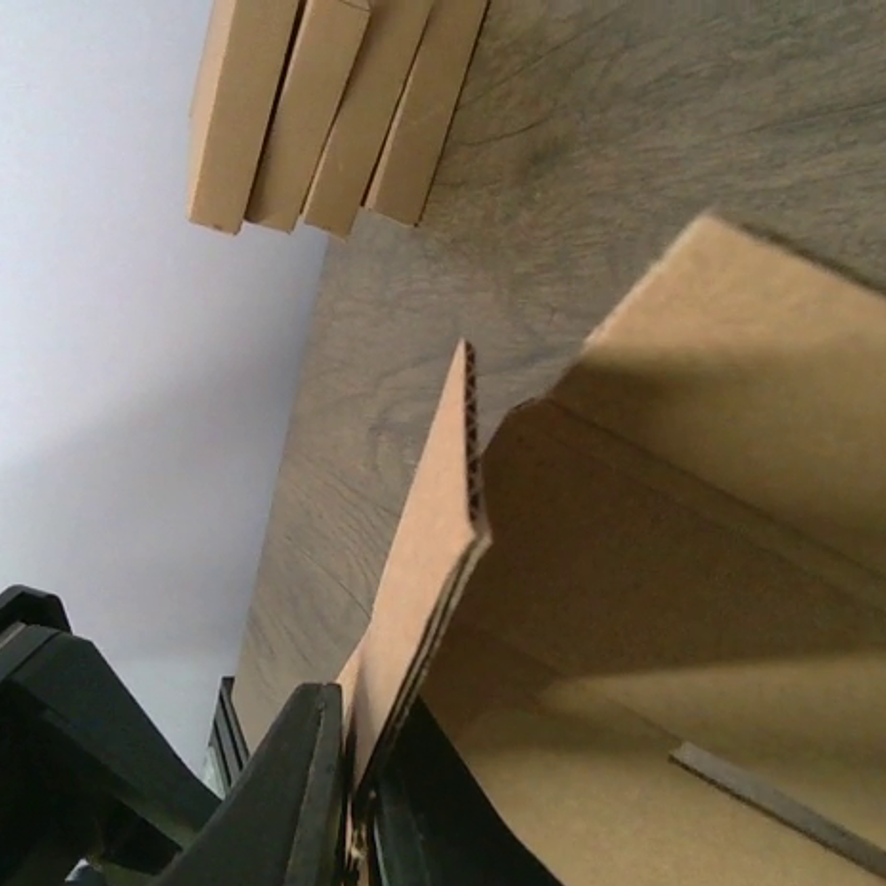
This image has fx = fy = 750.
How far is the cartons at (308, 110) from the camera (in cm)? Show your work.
Actual size ≈ 3.1 cm
Edges: (279, 101), (333, 119)
Size in the image = √((333 − 279)² + (119 − 101)²) = 57 px
Distance = focal length × actual size / size in the image = 750 × 3.1 / 57 = 40.8 cm
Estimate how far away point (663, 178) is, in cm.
24.3
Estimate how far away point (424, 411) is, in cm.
39.1
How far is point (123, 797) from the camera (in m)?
0.156
